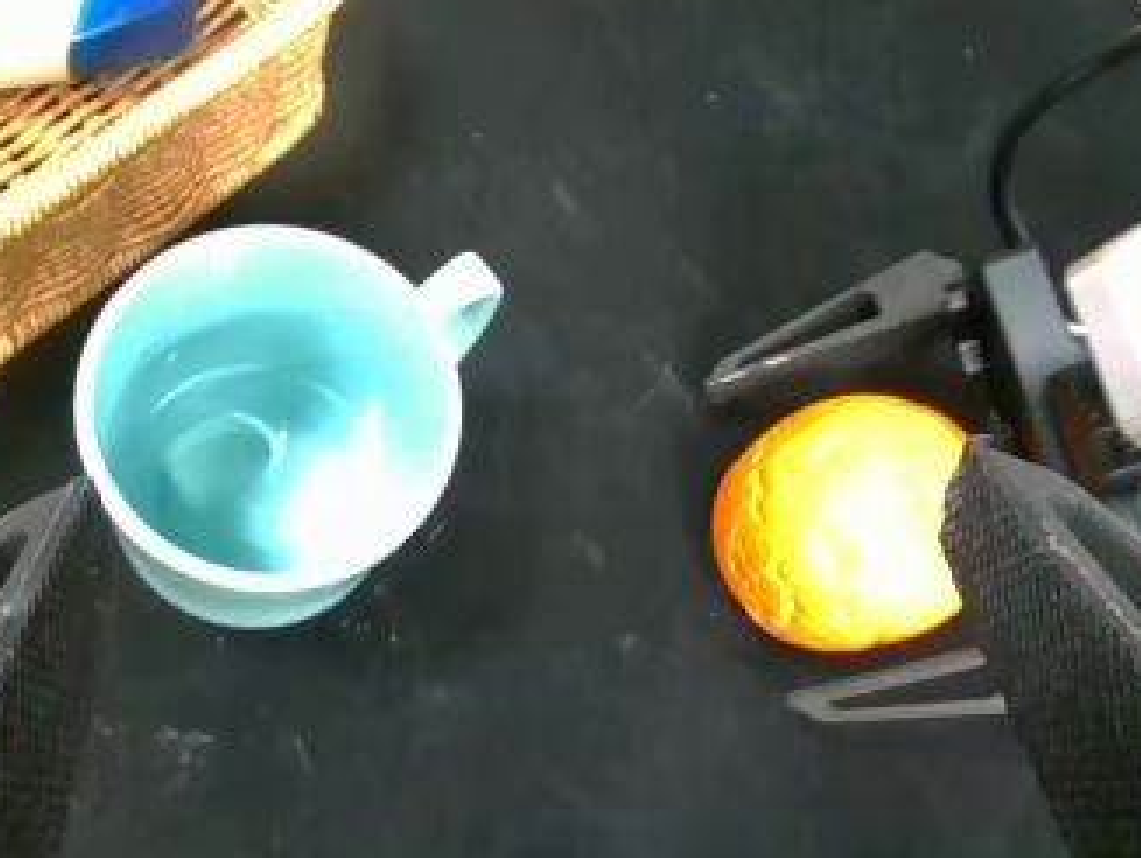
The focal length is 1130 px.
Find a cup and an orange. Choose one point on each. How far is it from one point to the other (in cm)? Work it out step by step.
Cup: pixel (267, 372), depth ≈ 30.1 cm
Orange: pixel (827, 502), depth ≈ 29.3 cm
Difference across the image ≈ 15.0 cm
Depth difference = 30.1 − 29.3 = 0.8 cm
Total distance = √(difference across the image² + depth difference²) = √(15.0² + 0.8²) = 15.0 cm
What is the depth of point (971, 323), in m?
0.316
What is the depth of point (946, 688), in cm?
30.0
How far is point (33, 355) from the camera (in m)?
0.319
